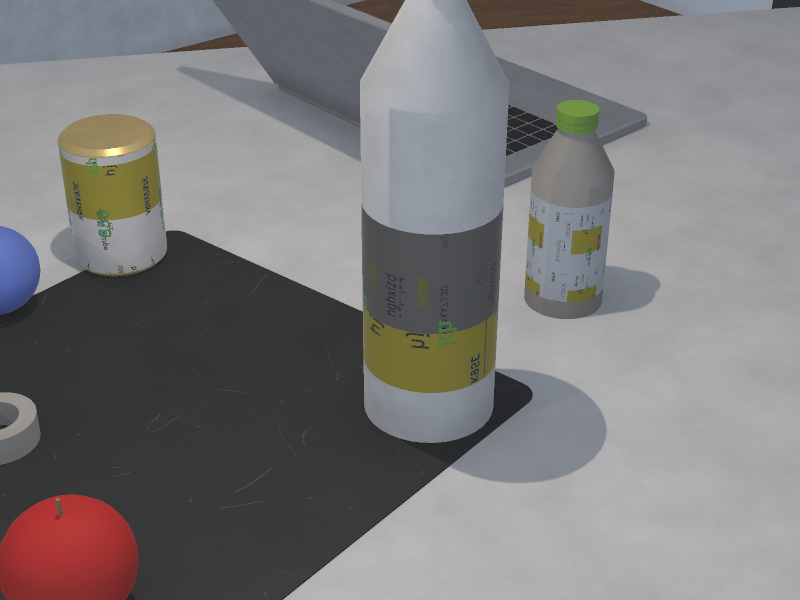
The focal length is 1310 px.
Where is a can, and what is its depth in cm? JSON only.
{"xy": [113, 194], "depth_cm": 99.6}
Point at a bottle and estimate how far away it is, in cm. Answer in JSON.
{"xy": [569, 217], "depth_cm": 94.3}
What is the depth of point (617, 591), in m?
0.743
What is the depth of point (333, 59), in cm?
117.3
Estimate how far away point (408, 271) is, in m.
0.792
